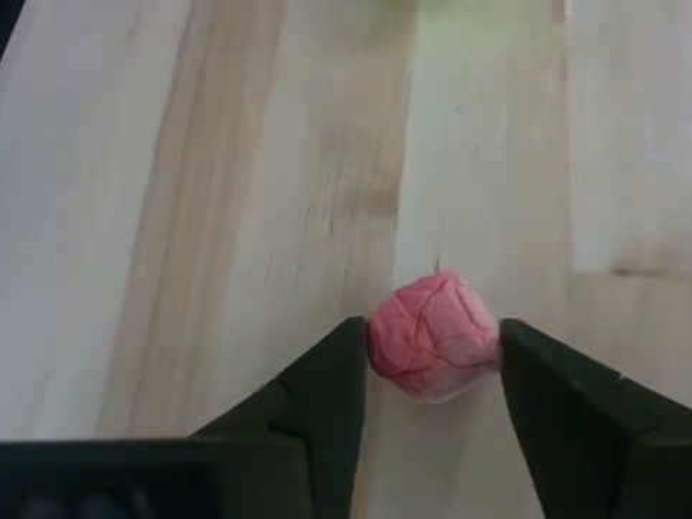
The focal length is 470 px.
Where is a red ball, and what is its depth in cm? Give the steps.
Pixel: (433, 326)
Edges: (377, 373), (484, 306)
Apparent size = sqrt((484 - 377)^2 + (373 - 306)^2) = 126 px
Actual size: about 2.7 cm
Depth = focal length * actual size / apparent size = 470 * 2.7 / 126 = 10.1 cm
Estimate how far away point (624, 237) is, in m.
0.121
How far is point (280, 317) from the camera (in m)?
0.123
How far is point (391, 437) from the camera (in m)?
0.111
